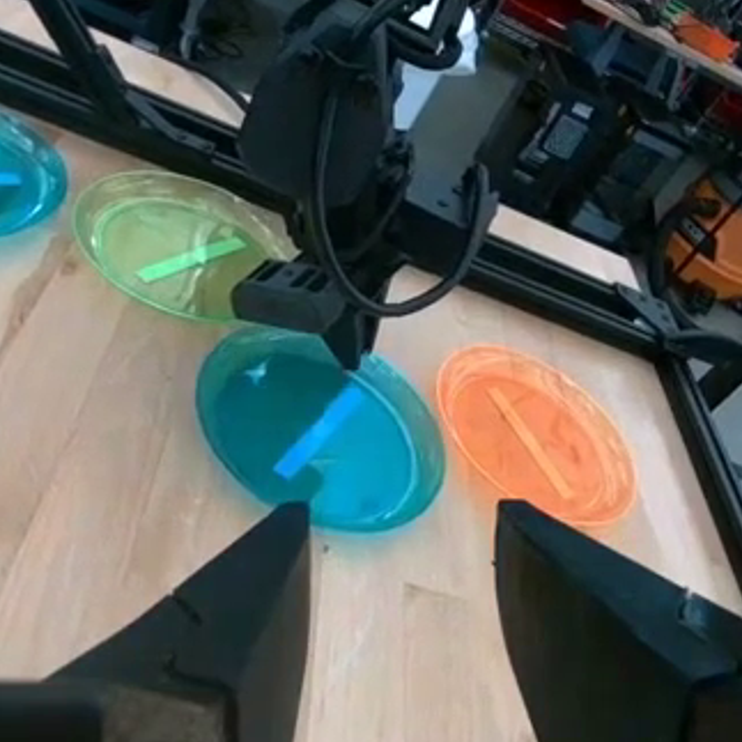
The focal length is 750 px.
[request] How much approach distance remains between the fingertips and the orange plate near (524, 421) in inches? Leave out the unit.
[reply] 15.6
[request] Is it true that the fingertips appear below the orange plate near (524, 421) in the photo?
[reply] yes
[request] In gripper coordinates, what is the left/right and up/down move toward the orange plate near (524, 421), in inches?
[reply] right by 5.1, down by 5.7
